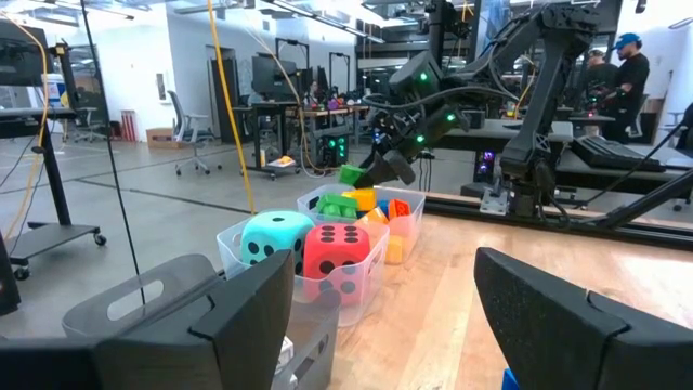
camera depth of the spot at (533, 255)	0.6 meters
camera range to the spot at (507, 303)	0.1 meters
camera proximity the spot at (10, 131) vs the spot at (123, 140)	the spot at (10, 131)
